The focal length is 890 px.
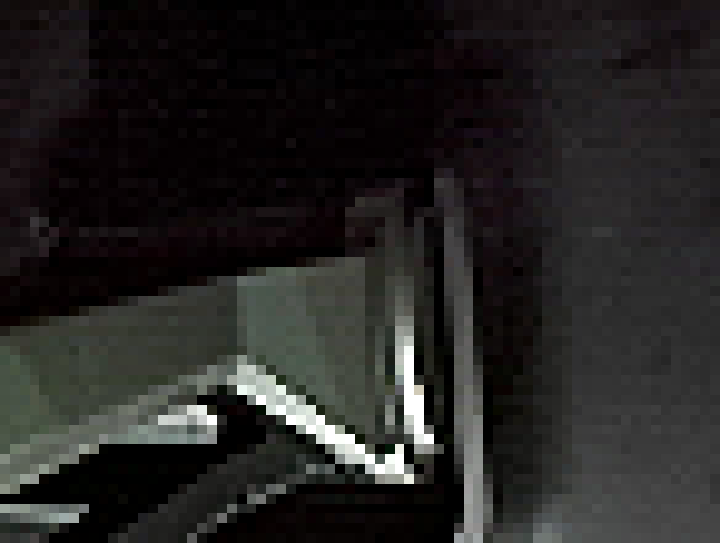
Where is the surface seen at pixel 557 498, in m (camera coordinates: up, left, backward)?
(-0.093, -0.079, -0.375)

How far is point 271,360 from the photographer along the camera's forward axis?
0.261 meters

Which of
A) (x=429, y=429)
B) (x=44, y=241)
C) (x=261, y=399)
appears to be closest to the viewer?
(x=261, y=399)

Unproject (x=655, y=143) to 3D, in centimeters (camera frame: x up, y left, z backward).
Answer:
(5.2, -11.7, -37.3)

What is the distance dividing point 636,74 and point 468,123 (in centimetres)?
6.9

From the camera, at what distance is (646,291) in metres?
0.371

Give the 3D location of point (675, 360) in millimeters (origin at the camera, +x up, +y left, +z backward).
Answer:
(-35, -123, -369)

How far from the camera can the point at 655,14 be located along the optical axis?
0.374 metres

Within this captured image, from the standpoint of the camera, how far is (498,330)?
380mm

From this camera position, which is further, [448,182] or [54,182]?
[54,182]

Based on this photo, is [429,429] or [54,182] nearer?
[429,429]

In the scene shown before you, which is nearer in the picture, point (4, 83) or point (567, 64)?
point (567, 64)

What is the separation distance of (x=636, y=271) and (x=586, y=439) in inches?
2.78

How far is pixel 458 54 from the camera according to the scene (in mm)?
389

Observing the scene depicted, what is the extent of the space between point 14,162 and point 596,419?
334 mm

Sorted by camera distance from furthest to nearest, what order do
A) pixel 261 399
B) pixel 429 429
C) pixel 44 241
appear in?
pixel 44 241 → pixel 429 429 → pixel 261 399

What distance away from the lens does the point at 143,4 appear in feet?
1.514

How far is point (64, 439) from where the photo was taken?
0.573ft

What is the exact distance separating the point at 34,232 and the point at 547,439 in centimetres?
28.6

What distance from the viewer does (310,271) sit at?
28.0 centimetres

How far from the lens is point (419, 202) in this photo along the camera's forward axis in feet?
1.148

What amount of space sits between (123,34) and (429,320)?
0.804 ft

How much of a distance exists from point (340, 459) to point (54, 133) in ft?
0.902
